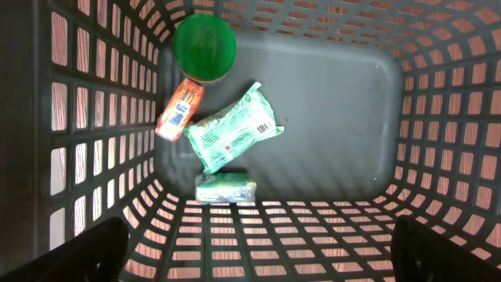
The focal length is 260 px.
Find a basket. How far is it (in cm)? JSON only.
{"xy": [91, 169], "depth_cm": 17.5}
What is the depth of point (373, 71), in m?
0.385
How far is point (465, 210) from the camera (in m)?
0.288
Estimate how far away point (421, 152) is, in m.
0.348
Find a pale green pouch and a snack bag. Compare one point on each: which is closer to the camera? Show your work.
Pale green pouch: pixel (228, 131), depth ≈ 33.1 cm
Snack bag: pixel (185, 100), depth ≈ 29.3 cm
Depths: 29.3 < 33.1
Closer to the camera: snack bag
